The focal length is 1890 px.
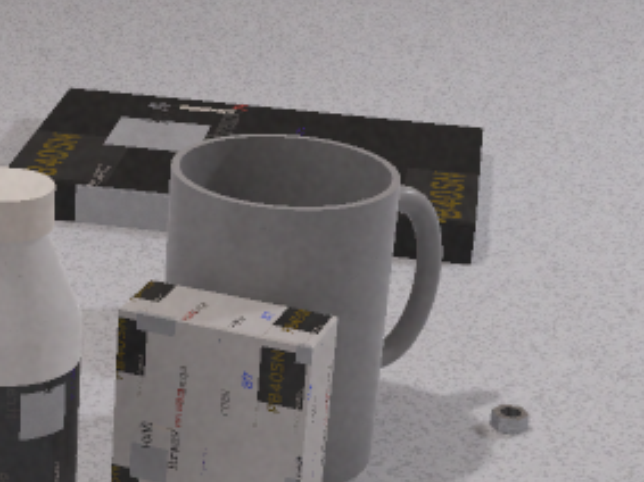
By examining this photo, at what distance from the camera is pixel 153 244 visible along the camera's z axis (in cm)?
90.6

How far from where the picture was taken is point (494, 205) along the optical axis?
39.19 inches

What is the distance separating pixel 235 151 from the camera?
28.12 inches

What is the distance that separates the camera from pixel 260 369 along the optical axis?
630 mm

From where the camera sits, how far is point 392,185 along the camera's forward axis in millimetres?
675
